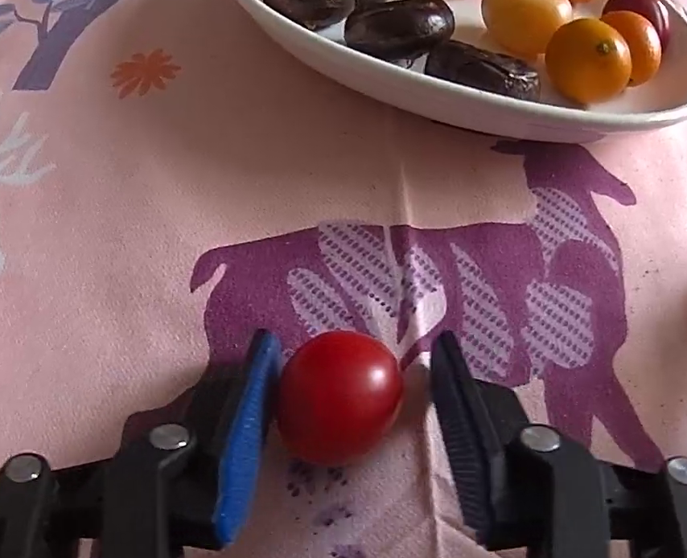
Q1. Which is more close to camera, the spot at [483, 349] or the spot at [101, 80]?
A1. For the spot at [483, 349] versus the spot at [101, 80], closer to the camera is the spot at [483, 349].

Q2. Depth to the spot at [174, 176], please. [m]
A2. From the viewpoint of this photo, the spot at [174, 176] is 0.161 metres away.

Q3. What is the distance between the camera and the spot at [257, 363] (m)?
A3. From the viewpoint of this photo, the spot at [257, 363] is 0.103 metres away.

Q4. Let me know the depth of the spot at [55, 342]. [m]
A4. The spot at [55, 342] lies at roughly 0.126 metres from the camera.

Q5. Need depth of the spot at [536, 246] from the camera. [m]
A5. The depth at the spot at [536, 246] is 0.155 metres.

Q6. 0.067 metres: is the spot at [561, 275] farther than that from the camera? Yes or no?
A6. Yes

